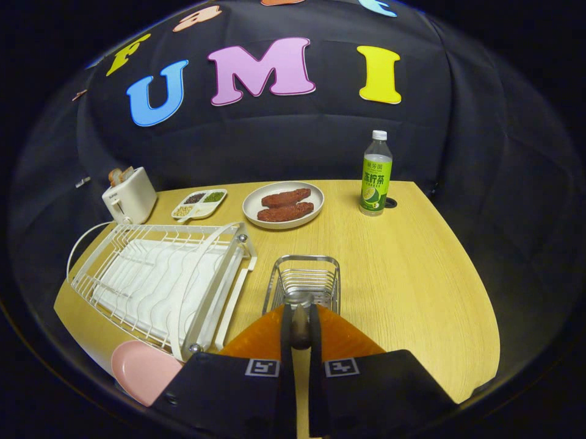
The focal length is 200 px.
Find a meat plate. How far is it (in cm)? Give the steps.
Position in the image: (251, 206)
Opposite edges: (242, 205), (322, 205)
Size in the image = 322 - 242 = 80 px
Physical size ≈ 20.1 cm
Depth = focal length · physical size / size in the image = 200 · 20.1 / 80 = 50.3 cm
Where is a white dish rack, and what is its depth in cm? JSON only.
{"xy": [155, 275], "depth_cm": 31.0}
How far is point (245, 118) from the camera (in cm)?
57.1
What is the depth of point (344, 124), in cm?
59.5
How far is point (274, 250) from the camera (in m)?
0.371
